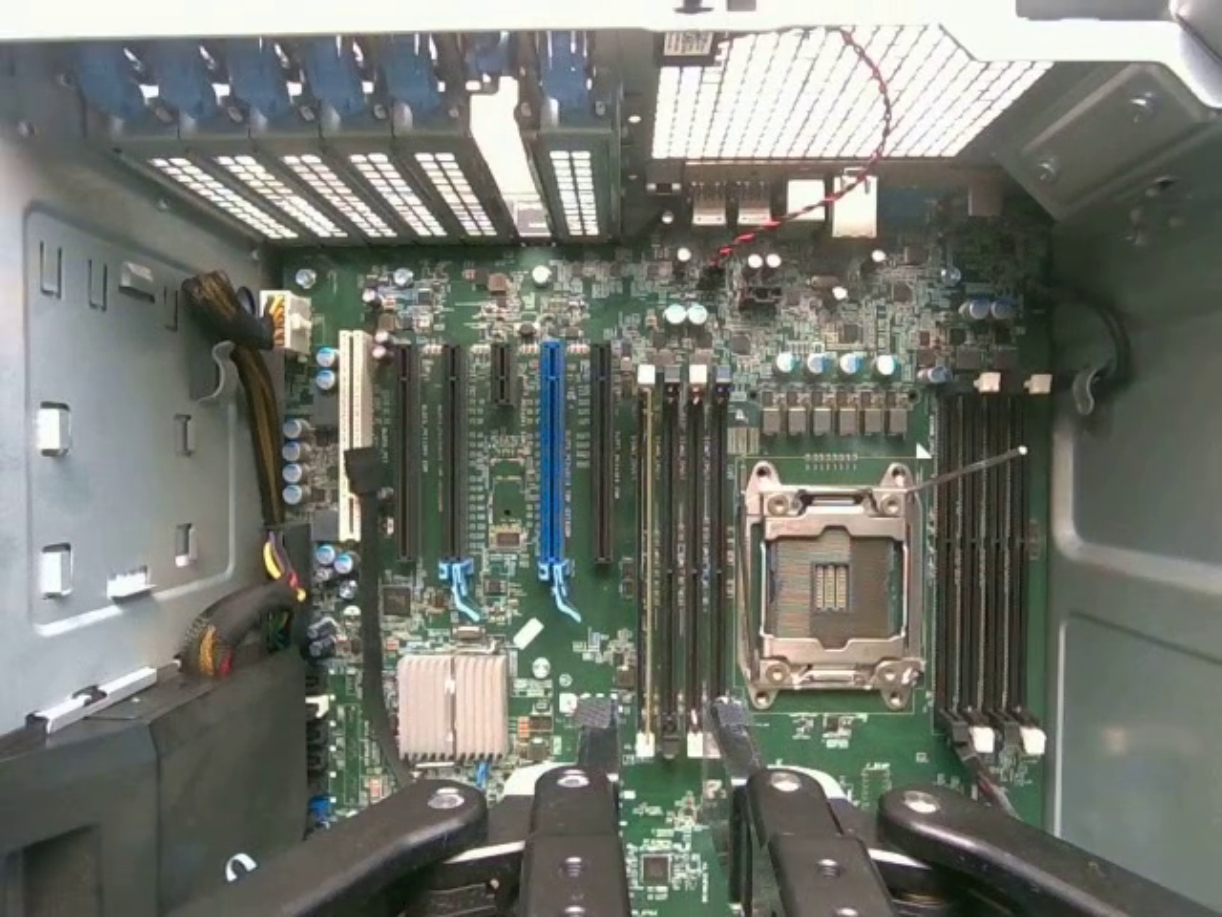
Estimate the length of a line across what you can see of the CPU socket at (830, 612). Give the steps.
True span ~ 8.5 cm
Edges: (830, 486), (830, 688)
Span in pixels = 688 - 486 = 202 px
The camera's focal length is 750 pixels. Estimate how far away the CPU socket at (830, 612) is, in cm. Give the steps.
Depth = focal length * true span / span in pixels = 750 * 8.5 / 202 = 31.6 cm
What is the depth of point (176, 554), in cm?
25.9
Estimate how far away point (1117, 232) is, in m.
0.269
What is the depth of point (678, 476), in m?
0.316
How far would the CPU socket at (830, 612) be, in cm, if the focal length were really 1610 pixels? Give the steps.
Depth = focal length * true span / span in pixels = 1610 * 8.5 / 202 = 67.7 cm
